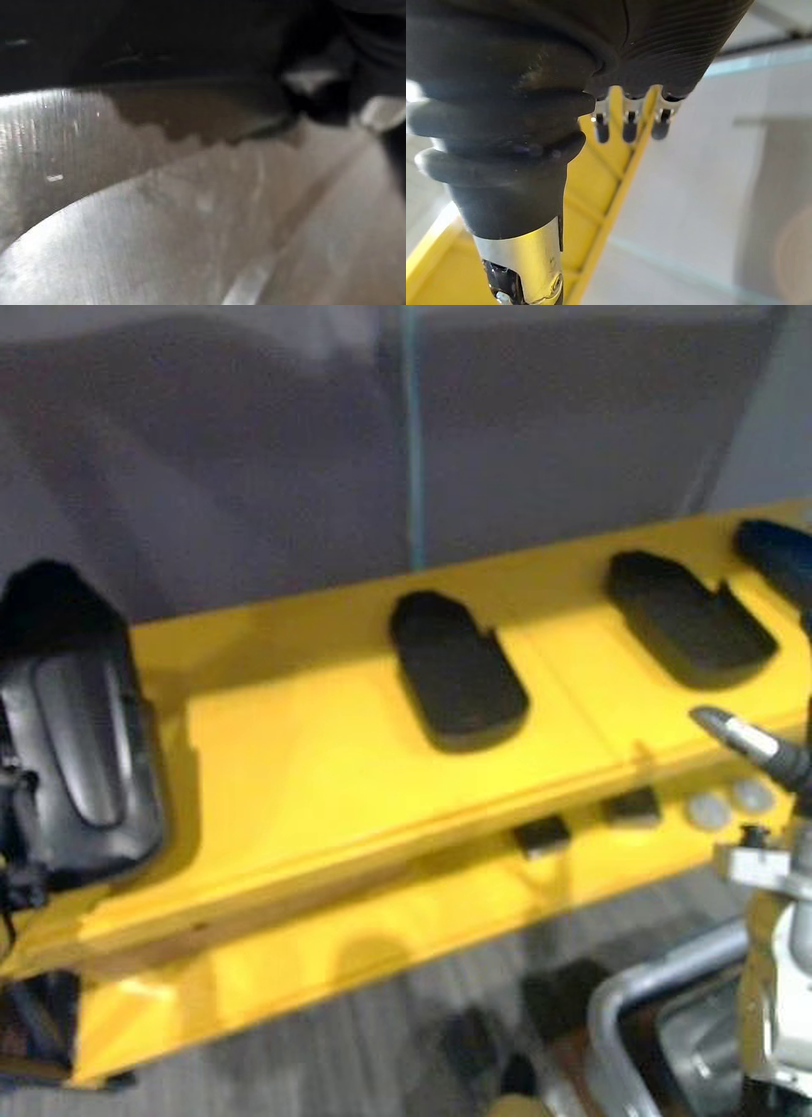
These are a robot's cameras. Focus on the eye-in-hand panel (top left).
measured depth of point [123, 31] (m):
0.060
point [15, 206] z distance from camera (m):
0.050
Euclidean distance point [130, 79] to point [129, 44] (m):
0.011
